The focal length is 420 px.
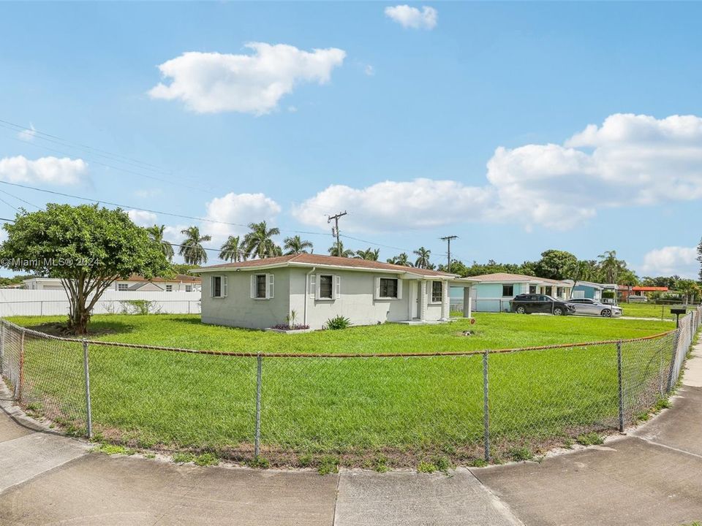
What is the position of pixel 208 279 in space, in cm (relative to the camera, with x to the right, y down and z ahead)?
(-709, 83, 2062)

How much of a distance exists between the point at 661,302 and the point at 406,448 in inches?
2751

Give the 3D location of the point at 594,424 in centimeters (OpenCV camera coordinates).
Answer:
(329, 218, 581)

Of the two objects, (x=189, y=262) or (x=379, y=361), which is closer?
(x=379, y=361)

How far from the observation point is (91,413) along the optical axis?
5303mm

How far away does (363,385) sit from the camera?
7307 millimetres

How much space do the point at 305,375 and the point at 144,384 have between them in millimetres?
2860

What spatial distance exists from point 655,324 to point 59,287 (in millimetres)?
44725

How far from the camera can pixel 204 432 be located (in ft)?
16.6

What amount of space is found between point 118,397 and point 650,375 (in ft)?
31.6

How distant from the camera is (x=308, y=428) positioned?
17.1ft

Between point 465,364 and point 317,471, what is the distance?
5.86 m

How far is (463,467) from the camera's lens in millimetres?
4404

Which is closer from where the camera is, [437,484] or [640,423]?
[437,484]

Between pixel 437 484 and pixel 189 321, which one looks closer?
pixel 437 484

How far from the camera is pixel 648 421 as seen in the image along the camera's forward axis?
6.20 m

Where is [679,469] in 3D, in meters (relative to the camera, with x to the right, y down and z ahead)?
(3.47, 2.19, 4.57)

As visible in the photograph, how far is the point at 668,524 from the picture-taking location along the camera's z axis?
11.5ft

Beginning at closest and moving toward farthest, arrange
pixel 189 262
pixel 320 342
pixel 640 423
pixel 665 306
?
pixel 640 423
pixel 320 342
pixel 665 306
pixel 189 262

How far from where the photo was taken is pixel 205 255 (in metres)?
61.2

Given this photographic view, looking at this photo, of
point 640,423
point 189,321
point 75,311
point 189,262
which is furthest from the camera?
point 189,262

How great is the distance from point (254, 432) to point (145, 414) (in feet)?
5.95

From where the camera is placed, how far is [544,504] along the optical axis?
376cm
